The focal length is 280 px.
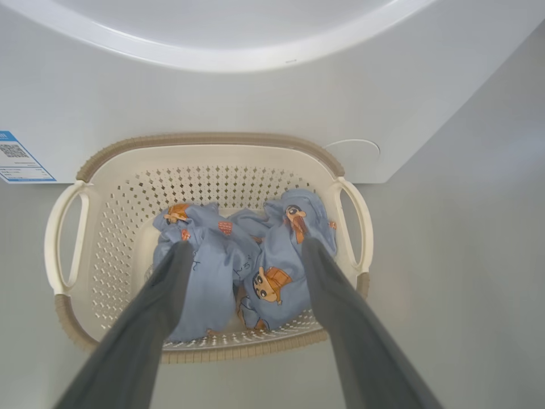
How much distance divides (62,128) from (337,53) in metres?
0.287

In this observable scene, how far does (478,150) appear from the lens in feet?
2.000

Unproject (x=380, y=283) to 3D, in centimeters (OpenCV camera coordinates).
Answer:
(15.5, 11.5, 42.2)

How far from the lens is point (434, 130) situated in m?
0.369

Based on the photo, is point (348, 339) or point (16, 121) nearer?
point (348, 339)

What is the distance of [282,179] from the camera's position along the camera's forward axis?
0.376 metres

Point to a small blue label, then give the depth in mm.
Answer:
(1, 154), 297 mm

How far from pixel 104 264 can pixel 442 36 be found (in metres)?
0.391

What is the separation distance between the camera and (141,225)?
0.370m

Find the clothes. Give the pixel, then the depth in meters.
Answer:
[232, 266], 0.297 meters

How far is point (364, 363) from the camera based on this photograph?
66 millimetres

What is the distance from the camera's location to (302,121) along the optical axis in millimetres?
321

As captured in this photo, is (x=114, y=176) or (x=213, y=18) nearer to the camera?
(x=213, y=18)

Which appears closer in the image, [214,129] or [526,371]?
[214,129]

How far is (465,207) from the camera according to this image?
0.524m

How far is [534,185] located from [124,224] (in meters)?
0.768

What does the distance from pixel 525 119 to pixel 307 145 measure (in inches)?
27.86

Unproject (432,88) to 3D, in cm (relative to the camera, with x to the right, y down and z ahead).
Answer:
(16.8, -12.2, 30.2)

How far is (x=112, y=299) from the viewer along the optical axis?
0.947 ft
